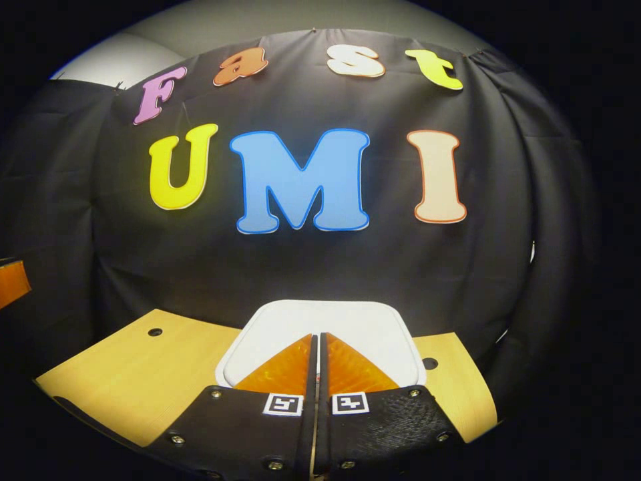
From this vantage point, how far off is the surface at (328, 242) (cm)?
approx. 52.3 cm
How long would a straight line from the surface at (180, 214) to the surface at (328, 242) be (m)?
approx. 0.434 m
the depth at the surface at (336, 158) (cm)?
approx. 47.5 cm
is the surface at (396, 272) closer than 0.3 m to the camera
no
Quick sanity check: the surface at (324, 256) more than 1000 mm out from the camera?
no
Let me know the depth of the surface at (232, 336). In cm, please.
approx. 53.3 cm
